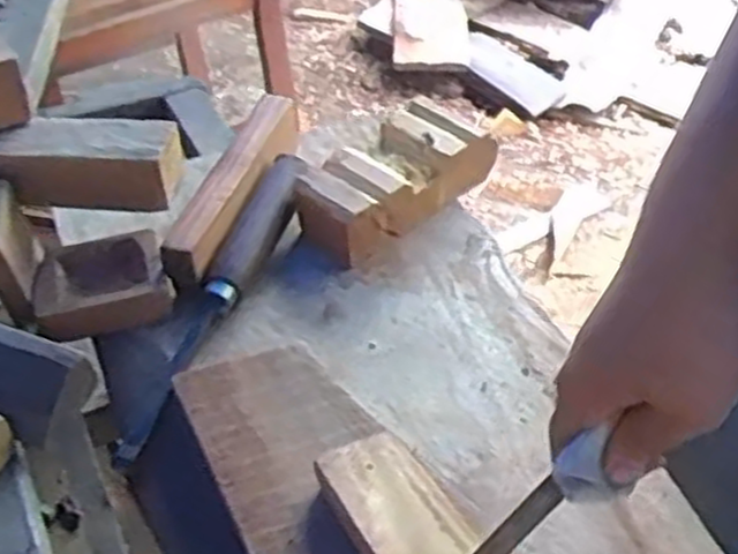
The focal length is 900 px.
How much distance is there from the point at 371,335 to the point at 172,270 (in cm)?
13.9

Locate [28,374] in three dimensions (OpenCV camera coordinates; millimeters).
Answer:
(-174, 50, 457)

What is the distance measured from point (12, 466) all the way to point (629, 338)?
30.2 centimetres

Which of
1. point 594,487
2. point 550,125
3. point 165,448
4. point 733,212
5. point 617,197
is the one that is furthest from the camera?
point 550,125

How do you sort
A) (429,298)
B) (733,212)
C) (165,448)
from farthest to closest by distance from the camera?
(429,298) > (165,448) > (733,212)

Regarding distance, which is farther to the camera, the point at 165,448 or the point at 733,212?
the point at 165,448

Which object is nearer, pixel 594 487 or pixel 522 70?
pixel 594 487

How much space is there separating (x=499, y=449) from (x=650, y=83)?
5.569 feet

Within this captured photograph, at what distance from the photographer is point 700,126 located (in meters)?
0.344

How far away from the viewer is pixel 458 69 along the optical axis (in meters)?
1.996

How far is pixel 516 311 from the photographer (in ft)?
1.929

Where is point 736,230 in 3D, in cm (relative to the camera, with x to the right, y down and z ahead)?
(13.8, -1.7, 33.7)

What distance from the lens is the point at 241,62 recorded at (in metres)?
2.185

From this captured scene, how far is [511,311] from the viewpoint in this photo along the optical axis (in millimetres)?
590

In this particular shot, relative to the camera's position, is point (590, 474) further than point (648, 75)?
No

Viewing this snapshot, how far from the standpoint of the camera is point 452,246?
25.24 inches

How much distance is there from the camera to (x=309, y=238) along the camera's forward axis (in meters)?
0.654

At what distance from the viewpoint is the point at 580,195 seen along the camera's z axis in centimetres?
175.4

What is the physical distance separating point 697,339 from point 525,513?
4.11 inches

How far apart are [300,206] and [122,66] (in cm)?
148.1

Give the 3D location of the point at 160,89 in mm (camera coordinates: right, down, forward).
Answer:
(-194, -175, 834)

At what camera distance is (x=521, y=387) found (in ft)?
1.793

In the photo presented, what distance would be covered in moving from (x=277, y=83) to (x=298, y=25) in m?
0.764
